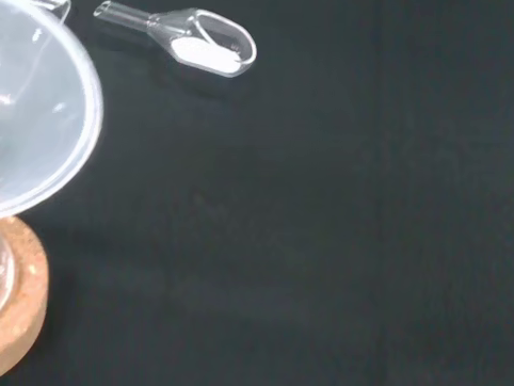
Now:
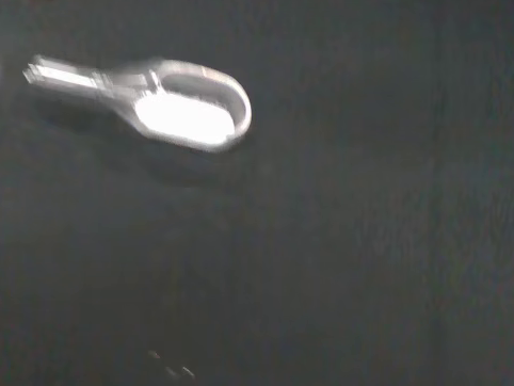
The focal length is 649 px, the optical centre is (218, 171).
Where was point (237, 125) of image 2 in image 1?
[246, 59]
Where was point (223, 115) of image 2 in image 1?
[235, 53]
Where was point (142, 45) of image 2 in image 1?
[173, 4]
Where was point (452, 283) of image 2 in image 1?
[388, 170]
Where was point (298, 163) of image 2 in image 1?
[285, 90]
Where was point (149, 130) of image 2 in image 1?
[182, 59]
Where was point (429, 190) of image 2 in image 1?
[372, 114]
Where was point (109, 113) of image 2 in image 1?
[153, 45]
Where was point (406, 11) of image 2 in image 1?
[355, 2]
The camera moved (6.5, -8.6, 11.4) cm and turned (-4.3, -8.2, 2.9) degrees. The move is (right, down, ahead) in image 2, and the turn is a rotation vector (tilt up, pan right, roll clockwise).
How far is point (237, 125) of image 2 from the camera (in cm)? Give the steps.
In image 1: (246, 59)
Lens distortion: small
With the camera's turn undone = (246, 59) rotated by (4.3, 8.2, -2.9) degrees = (334, 2)
Shift in y = 2 − 125 = -123 px
Pixels from centre = 2 − 171 = -169 px
Depth = (focal length × move down − pixels from centre × move ahead) / shift = (649 × (-8.6) − (-169) × 11.4) / (-123) = (-5581.4 − (-1926.6)) / (-123) = -3654.8 / (-123) = 29.7 cm
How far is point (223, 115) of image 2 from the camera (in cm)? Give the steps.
In image 1: (235, 53)
Lens distortion: small
With the camera's turn undone = (235, 53) rotated by (4.3, 8.2, -2.9) degrees = (323, -3)
Shift in y = -3 − 115 = -118 px
Pixels from centre = -3 − 171 = -174 px
Depth = (focal length × move down − pixels from centre × move ahead) / shift = (649 × (-8.6) − (-174) × 11.4) / (-118) = (-5581.4 − (-1983.6)) / (-118) = -3597.8 / (-118) = 30.5 cm
